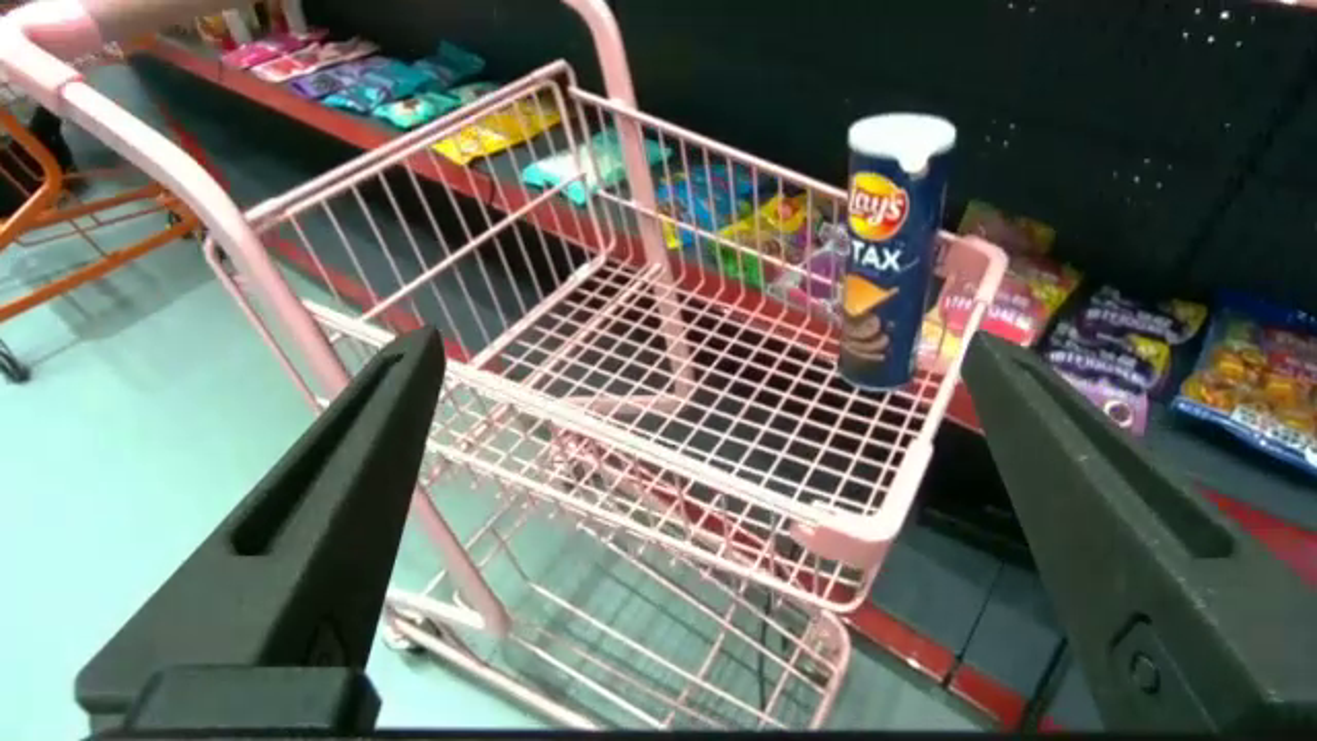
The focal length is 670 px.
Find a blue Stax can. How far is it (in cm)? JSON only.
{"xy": [902, 143], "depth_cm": 43.7}
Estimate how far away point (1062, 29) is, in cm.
71.2
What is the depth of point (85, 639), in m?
1.110
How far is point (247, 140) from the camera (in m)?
2.031
